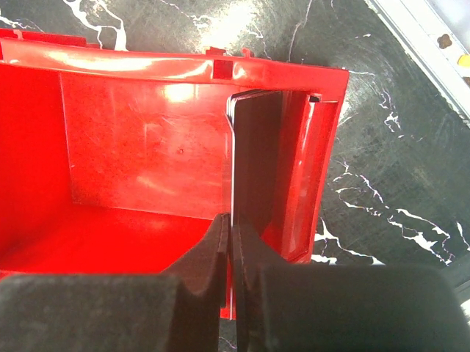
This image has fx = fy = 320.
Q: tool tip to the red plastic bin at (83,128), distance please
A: 4.6 in
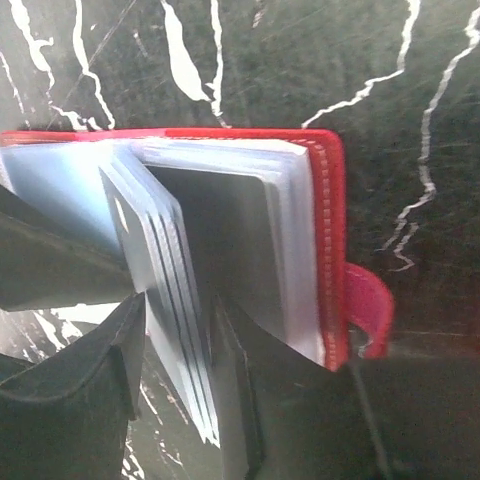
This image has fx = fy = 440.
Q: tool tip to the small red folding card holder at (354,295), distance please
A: 2.5 in
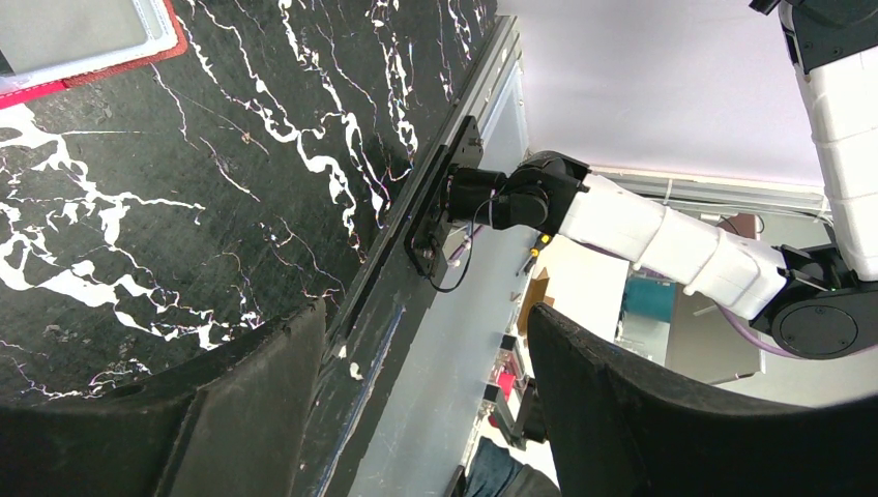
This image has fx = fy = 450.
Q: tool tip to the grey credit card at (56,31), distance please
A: 6.4 in
